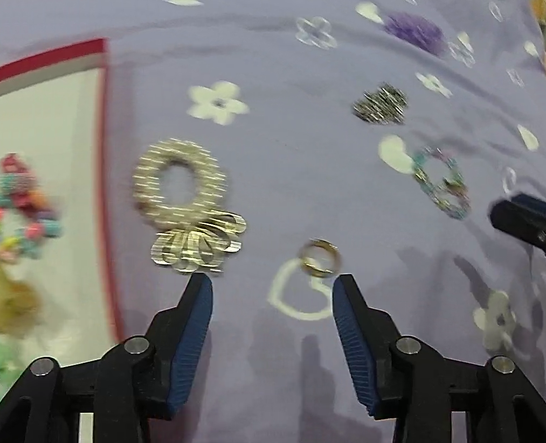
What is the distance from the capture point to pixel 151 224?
0.18 m

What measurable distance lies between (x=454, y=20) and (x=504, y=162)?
1.175 ft

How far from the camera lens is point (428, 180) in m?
0.24

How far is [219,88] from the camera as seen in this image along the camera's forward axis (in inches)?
9.60

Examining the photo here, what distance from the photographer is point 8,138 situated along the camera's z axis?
0.627 feet

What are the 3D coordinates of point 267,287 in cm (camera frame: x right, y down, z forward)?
(-0.3, 3.6, 18.0)

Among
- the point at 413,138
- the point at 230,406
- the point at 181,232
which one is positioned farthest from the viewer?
the point at 413,138

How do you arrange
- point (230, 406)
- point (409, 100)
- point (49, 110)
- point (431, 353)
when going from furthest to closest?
1. point (409, 100)
2. point (49, 110)
3. point (230, 406)
4. point (431, 353)

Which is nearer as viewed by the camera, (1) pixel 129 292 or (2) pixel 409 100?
(1) pixel 129 292

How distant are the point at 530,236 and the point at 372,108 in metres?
0.17

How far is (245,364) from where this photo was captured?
0.507 feet

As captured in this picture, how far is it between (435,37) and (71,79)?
1.316 feet

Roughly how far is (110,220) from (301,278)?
0.12 meters

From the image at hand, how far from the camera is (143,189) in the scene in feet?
0.61

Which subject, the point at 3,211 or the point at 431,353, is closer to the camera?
the point at 431,353

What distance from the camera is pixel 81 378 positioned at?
7.0 centimetres

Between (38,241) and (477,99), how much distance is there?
1.446 ft

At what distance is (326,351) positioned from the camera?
163 mm

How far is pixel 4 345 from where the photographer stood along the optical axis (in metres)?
0.13

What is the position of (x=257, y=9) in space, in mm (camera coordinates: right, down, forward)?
(-16, -219, 296)

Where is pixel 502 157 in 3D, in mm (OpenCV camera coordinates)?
(242, -63, 286)

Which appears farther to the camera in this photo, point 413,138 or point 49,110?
point 413,138

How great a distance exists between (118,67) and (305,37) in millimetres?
180
